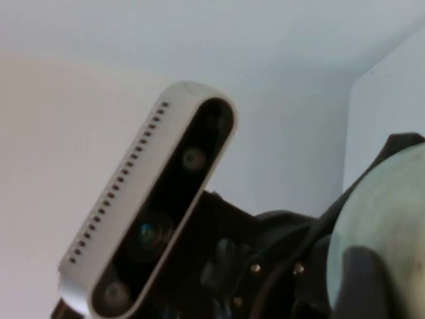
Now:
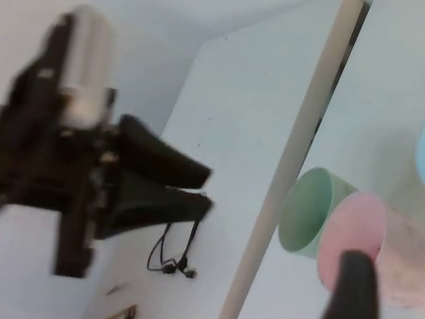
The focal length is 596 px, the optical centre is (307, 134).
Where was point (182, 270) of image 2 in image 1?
hidden
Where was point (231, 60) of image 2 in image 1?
[384, 91]
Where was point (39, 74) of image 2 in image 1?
moved
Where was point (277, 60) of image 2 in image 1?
out of view
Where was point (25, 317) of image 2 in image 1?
out of view
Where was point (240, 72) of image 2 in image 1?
[397, 100]
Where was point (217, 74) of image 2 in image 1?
[376, 109]
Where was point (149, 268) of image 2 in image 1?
hidden
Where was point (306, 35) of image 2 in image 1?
out of view
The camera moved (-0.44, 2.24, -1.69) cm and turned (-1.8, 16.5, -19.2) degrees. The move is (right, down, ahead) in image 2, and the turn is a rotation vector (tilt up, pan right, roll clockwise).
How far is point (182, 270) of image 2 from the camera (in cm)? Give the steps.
Match in image 1: hidden, so can't triangulate
Depth ≈ 90.7 cm
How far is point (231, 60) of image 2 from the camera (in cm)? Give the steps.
Match in image 1: (384, 91)
Lens distortion: small
Without the rotation = (384, 91) rotated by (1.8, -16.5, 19.2) degrees = (227, 71)
Shift in y = 71 − 60 = 11 px
Pixels from centre = 71 − 134 = -63 px
Depth = (focal length × move down − pixels from centre × move ahead) ÷ shift = (596 × 2.24 − (-63) × (-1.69)) ÷ 11 = (1335.04 − 106.47) ÷ 11 = 1228.57 ÷ 11 = 111.7 cm
